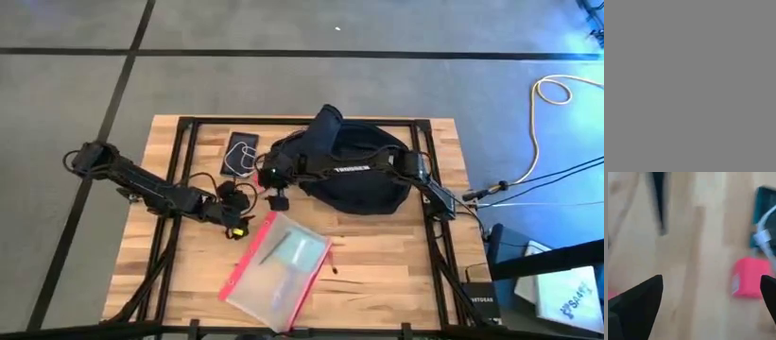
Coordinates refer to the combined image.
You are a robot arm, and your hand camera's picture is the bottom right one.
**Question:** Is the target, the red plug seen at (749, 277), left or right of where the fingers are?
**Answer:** Right, that's it.

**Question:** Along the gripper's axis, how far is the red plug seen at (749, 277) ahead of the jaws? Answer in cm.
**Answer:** The red plug seen at (749, 277): 5 centimetres.

